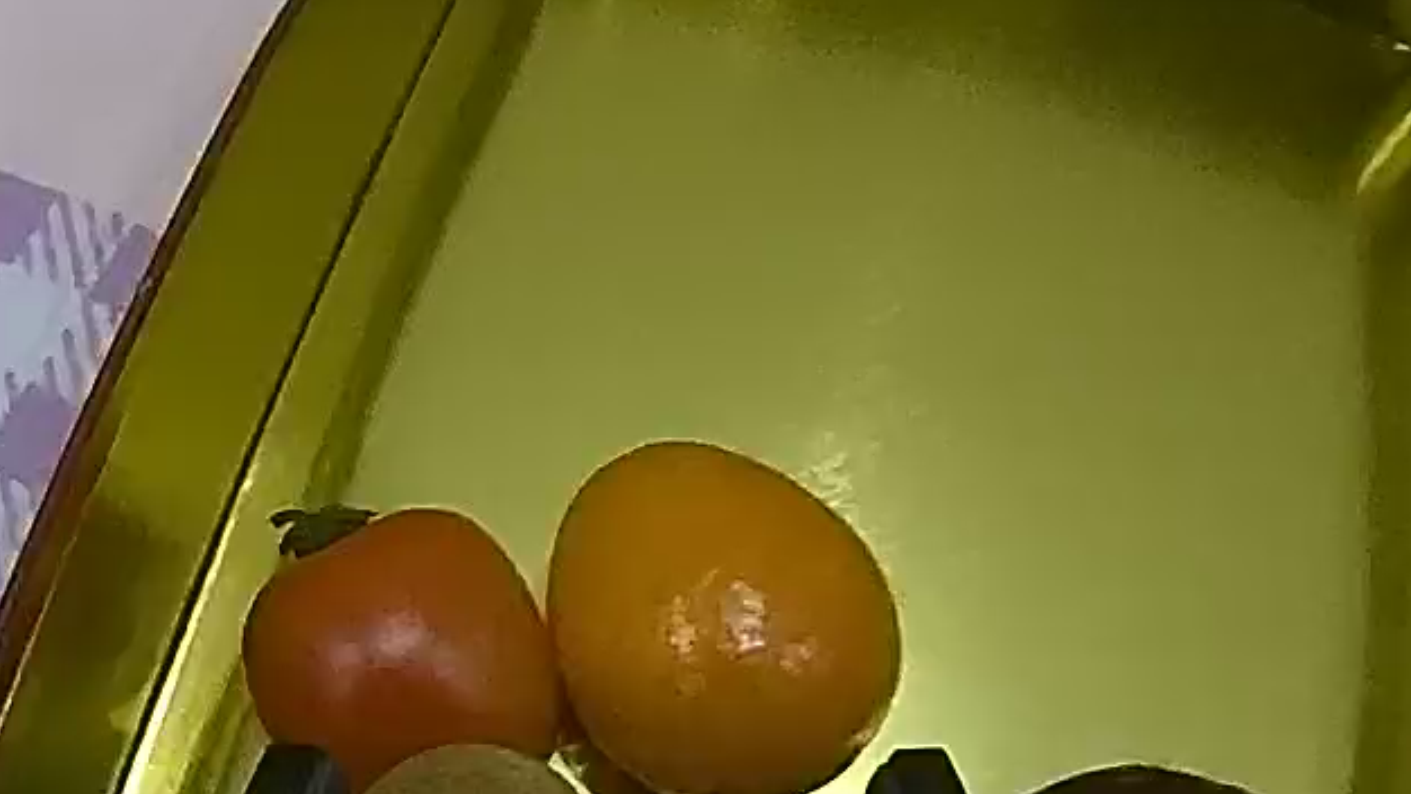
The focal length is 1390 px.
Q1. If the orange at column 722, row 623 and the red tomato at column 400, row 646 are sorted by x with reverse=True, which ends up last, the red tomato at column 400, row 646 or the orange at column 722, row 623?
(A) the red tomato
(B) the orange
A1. (A) the red tomato

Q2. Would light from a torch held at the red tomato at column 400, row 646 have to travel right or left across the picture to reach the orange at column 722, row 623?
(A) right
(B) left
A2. (A) right

